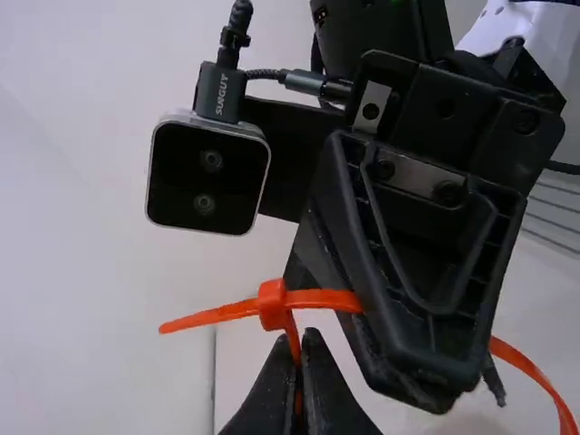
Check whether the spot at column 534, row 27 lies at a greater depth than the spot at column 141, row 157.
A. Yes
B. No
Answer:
B. No
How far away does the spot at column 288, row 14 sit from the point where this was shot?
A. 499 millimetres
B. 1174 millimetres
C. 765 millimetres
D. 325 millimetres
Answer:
C. 765 millimetres
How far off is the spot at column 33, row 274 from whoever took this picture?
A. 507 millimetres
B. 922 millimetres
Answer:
A. 507 millimetres
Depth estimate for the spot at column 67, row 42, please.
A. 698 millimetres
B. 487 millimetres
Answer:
A. 698 millimetres
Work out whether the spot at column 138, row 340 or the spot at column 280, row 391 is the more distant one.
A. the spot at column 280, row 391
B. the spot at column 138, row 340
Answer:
B. the spot at column 138, row 340
